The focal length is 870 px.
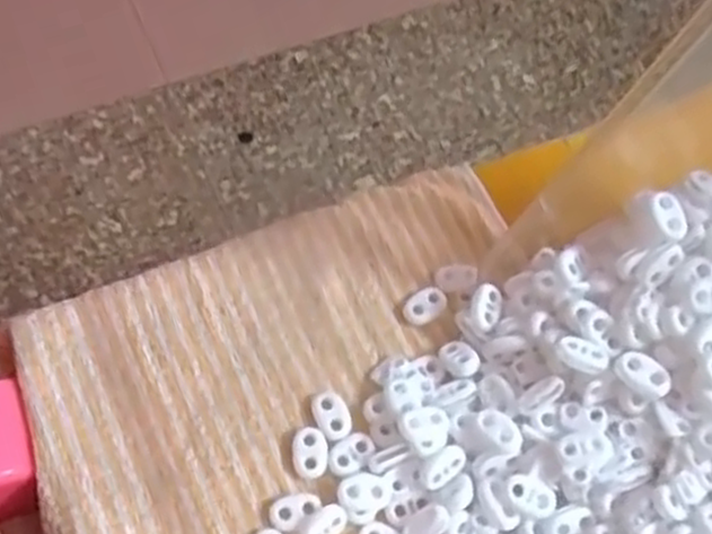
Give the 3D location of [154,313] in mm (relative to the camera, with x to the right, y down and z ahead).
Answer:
(-94, 22, 400)

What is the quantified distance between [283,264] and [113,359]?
92 millimetres

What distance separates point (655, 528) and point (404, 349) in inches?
5.22

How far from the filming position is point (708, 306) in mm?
360

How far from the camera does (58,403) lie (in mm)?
381

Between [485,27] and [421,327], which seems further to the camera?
[485,27]

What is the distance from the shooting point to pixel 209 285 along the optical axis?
0.412 meters

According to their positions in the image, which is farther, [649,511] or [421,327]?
[421,327]

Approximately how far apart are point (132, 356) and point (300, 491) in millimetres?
98

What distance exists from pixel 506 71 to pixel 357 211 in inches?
31.30

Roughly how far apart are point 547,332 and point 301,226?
0.430 feet

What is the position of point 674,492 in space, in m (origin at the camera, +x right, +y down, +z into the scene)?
(0.125, 0.089, 0.347)

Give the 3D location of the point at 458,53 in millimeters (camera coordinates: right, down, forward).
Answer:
(137, -284, 1164)

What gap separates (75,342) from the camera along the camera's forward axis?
390 millimetres

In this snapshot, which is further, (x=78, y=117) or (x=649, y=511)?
(x=78, y=117)

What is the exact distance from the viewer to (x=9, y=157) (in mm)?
986

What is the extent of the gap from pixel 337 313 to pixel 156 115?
0.695m

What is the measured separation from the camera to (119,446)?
14.73 inches

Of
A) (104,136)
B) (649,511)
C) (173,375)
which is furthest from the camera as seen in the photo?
(104,136)

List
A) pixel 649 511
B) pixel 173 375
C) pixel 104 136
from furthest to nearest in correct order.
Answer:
pixel 104 136
pixel 173 375
pixel 649 511

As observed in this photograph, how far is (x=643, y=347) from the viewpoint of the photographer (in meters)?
0.367

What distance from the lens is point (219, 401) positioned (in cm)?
39.0

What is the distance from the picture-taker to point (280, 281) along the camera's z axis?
0.418m
